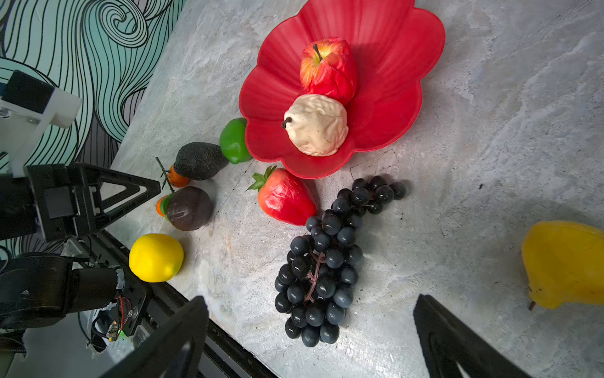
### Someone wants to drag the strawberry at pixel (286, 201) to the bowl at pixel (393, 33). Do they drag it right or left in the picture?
right

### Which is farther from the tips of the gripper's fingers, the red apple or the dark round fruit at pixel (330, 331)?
red apple

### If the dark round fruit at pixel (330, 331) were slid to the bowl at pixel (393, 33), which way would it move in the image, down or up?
up

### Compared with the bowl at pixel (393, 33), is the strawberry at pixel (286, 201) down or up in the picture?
down

